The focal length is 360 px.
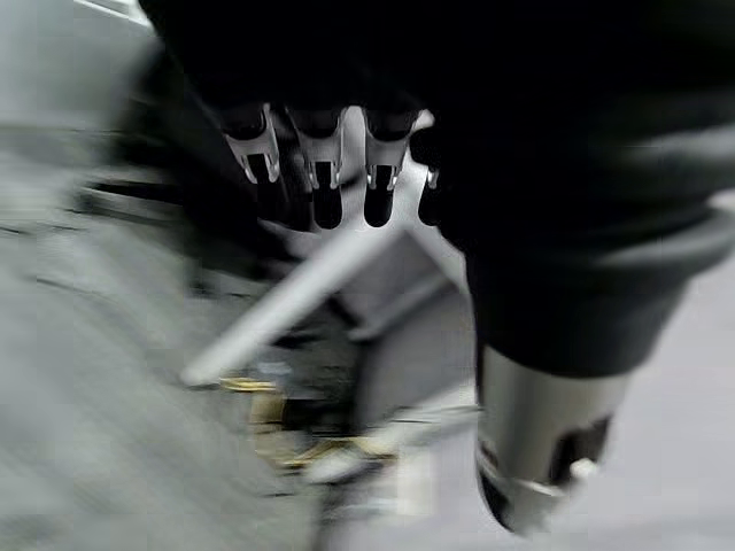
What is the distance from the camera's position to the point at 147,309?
0.89 meters

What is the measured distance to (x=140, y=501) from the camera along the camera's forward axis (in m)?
0.67

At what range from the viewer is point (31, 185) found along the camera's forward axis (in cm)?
87.3

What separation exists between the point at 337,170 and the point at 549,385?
0.14 m

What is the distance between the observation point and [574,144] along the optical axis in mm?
47

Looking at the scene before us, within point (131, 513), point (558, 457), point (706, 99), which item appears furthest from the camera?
point (131, 513)

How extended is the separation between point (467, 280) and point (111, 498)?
828 mm

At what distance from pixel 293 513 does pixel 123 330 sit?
58.5 centimetres

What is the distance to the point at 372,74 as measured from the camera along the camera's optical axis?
64 mm

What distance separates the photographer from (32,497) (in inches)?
21.62

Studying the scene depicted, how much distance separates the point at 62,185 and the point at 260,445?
0.83 metres

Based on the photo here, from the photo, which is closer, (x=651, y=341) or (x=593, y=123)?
(x=593, y=123)

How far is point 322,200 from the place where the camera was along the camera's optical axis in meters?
0.18

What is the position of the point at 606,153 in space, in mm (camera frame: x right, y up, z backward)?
(30, 19, -47)

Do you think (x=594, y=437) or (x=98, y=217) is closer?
(x=594, y=437)

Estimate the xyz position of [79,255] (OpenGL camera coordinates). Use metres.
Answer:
(-0.702, 0.098, -0.859)

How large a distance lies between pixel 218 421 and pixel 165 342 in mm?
231

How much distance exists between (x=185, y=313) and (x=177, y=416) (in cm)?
27.0

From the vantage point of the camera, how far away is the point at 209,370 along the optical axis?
0.84 m

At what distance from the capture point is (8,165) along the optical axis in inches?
33.97

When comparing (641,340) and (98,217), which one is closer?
(641,340)

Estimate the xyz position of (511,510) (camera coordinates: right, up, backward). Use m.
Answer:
(0.041, -0.065, -0.109)

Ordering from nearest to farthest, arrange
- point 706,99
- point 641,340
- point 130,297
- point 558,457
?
point 706,99 < point 641,340 < point 558,457 < point 130,297
